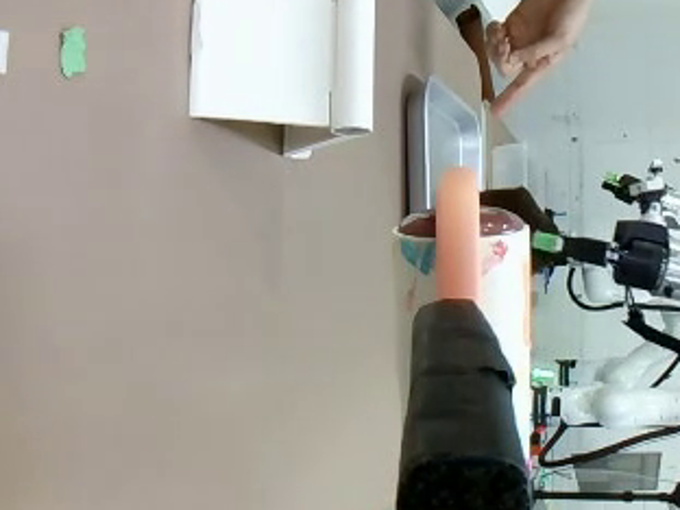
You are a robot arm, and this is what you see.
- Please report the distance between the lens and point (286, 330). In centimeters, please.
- 57.2 cm
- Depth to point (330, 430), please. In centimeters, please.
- 64.7 cm
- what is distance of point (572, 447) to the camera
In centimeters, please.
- 256.0 cm
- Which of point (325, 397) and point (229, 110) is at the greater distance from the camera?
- Point (325, 397)
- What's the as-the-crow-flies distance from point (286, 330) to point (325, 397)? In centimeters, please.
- 9.7 cm
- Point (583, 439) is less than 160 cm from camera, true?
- No
